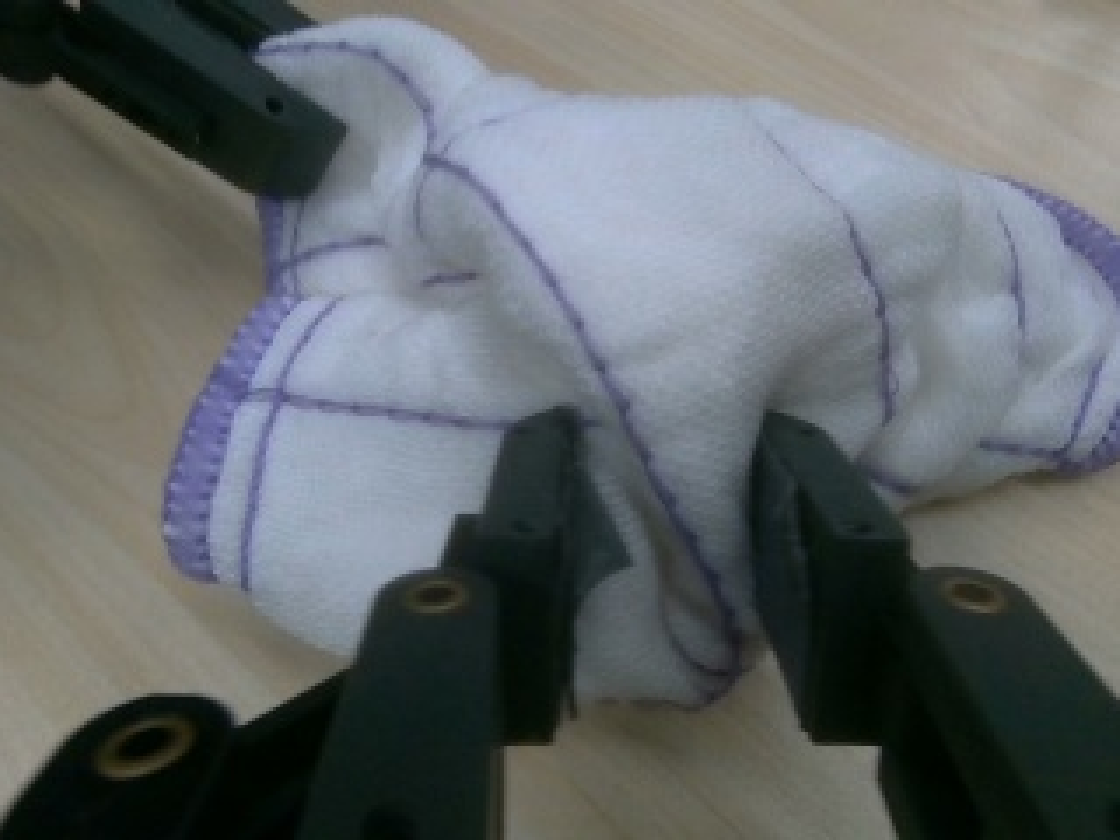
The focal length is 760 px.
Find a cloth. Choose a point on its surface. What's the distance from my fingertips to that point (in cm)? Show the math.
Where the fingertips would meet: at (646, 464), depth ~ 11.2 cm
Cloth: at (687, 264), depth ~ 9.1 cm
Ahead = object depth - fingertip depth = 9.1 - 11.2 = -2.1 cm
Right of the fingertips ~ 0.3 cm
Down from the fingertips ~ -2.5 cm
Total distance = sqrt(ahead**2 + right**2 + down**2) = sqrt((-2.1)**2 + 0.3**2 + (-2.5)**2) = 3.3 cm
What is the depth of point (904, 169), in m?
0.10
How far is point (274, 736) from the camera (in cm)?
6.0
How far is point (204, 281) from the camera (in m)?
0.16
